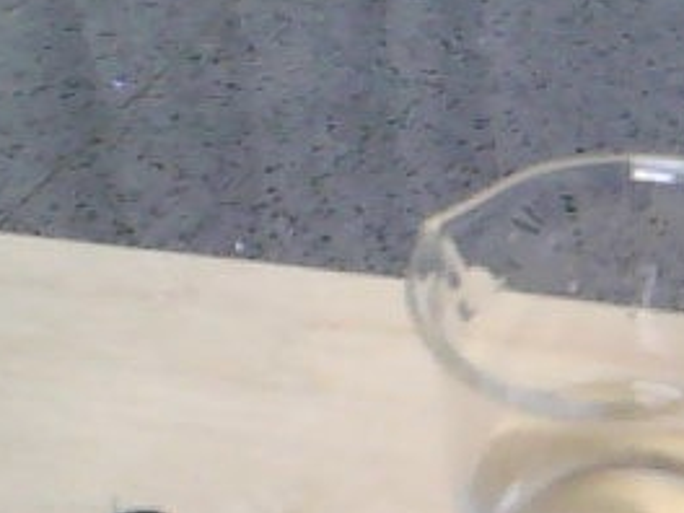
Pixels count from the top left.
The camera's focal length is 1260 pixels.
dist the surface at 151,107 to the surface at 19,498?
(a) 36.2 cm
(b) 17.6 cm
b
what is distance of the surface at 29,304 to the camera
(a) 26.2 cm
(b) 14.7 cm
a
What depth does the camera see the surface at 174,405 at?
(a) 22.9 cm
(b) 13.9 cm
a
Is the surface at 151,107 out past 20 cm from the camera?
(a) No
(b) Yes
b
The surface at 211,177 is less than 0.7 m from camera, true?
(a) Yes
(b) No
a
